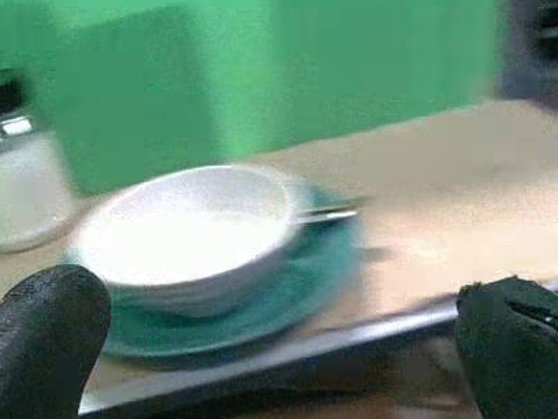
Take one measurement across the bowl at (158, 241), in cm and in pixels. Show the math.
True size ≈ 15.1 cm
Endpoints: (73, 241), (291, 241)
Apparent size = 291 - 73 = 218 px
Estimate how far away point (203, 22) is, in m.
0.565
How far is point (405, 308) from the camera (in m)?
0.366
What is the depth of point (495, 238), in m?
0.414
